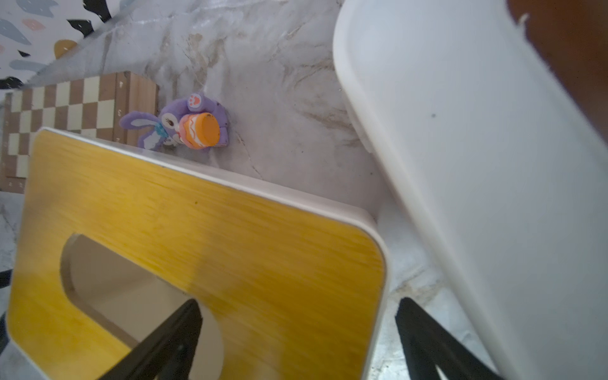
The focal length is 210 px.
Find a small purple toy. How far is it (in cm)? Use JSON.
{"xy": [191, 123], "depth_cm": 16.0}
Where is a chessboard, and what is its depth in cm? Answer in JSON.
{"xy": [81, 106], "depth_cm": 22.1}
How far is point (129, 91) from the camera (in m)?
0.201
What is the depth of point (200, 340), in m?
0.085
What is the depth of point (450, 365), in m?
0.064
